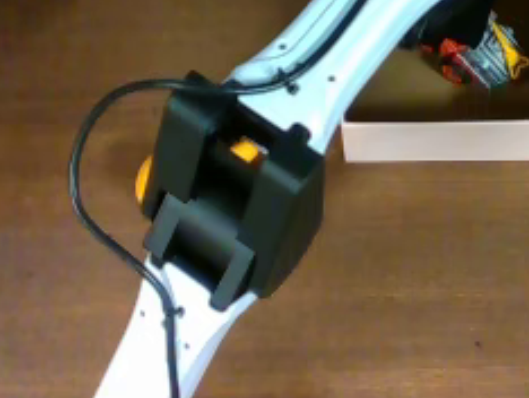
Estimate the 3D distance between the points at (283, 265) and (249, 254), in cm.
2.1
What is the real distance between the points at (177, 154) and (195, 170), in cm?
1.3
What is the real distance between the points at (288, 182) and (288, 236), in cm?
3.7
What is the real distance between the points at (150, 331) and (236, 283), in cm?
7.5
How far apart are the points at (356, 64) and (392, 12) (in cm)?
4.0
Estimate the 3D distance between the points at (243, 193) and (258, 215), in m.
0.038
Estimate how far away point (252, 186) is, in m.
0.598
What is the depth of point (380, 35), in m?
0.588
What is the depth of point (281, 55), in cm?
57.4
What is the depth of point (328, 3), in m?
0.593
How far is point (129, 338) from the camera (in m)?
0.631
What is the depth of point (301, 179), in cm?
53.6
